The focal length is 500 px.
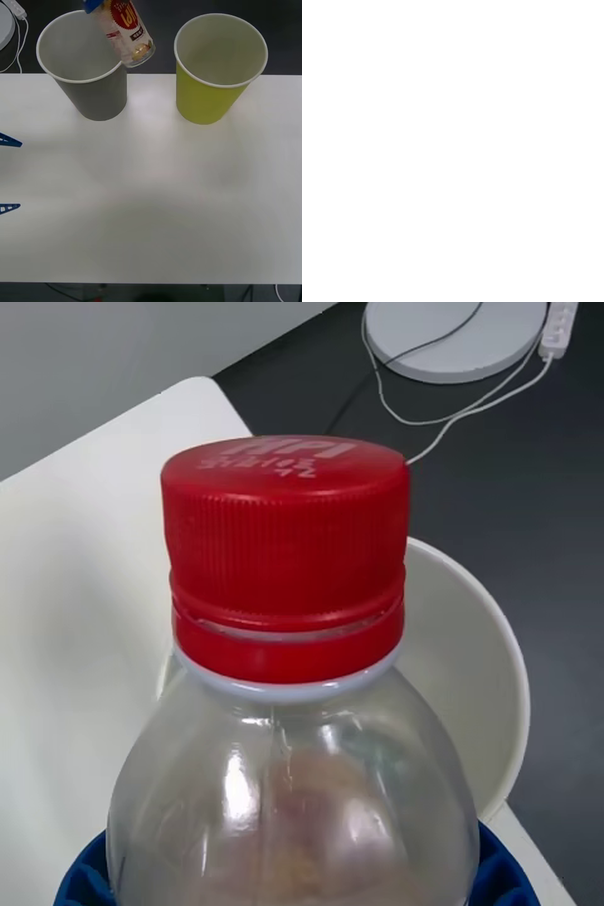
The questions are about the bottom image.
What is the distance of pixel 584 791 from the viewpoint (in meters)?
1.046

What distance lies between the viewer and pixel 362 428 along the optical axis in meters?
1.624

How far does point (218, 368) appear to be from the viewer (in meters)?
1.804

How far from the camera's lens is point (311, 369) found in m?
1.786

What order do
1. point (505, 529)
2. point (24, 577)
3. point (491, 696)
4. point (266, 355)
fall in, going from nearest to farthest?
point (491, 696)
point (24, 577)
point (505, 529)
point (266, 355)

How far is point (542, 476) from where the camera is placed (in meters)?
1.424

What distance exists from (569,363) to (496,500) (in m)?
0.569

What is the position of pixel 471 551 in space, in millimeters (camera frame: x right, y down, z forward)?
(459, -141, 1358)

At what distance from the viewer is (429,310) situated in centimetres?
173.1

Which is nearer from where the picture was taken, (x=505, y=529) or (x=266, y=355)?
(x=505, y=529)

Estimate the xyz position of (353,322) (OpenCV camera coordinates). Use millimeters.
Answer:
(184, -1016, 1850)

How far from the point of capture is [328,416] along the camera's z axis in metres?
1.676

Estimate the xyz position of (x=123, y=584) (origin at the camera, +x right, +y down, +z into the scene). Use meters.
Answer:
(-0.218, -0.024, 0.606)

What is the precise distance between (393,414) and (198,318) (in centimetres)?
68.8

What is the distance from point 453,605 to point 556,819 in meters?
0.965

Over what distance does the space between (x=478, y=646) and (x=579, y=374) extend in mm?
1632

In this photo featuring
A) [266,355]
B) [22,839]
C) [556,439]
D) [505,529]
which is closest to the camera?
[22,839]

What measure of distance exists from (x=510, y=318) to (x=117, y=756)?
1.786 meters

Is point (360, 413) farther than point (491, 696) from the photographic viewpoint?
Yes

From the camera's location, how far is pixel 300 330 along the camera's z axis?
1.885 m

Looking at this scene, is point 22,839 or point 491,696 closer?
point 491,696

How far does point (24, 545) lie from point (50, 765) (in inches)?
12.00

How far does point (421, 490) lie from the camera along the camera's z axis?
147.5 centimetres
